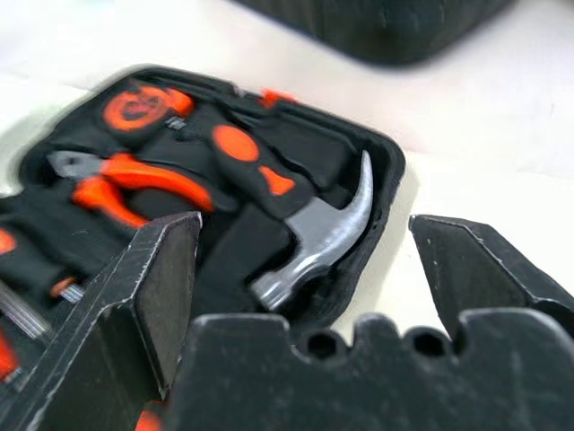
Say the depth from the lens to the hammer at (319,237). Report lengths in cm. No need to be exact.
18 centimeters.
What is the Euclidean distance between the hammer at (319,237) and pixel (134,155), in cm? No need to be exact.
14 centimeters.
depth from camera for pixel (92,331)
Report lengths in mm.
55 millimeters.
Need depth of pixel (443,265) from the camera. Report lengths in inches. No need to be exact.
3 inches.
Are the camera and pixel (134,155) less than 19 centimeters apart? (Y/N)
N.
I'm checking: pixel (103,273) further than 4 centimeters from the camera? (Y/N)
Y.
